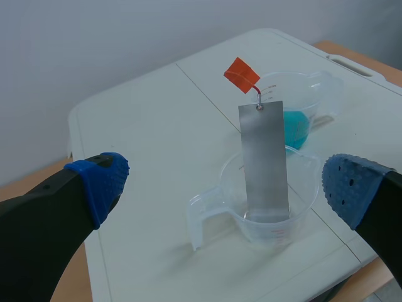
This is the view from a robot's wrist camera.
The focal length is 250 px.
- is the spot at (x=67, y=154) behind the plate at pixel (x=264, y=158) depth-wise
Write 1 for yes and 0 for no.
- 1
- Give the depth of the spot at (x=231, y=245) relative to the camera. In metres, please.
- I'd estimate 0.290 m.
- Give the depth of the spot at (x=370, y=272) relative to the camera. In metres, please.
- The spot at (x=370, y=272) sits about 0.275 m away.
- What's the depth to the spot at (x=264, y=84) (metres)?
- I'd say 0.375 m.
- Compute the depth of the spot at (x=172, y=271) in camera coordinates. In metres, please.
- The depth is 0.280 m.
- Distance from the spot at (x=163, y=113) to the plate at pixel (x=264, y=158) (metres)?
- roughly 0.271 m
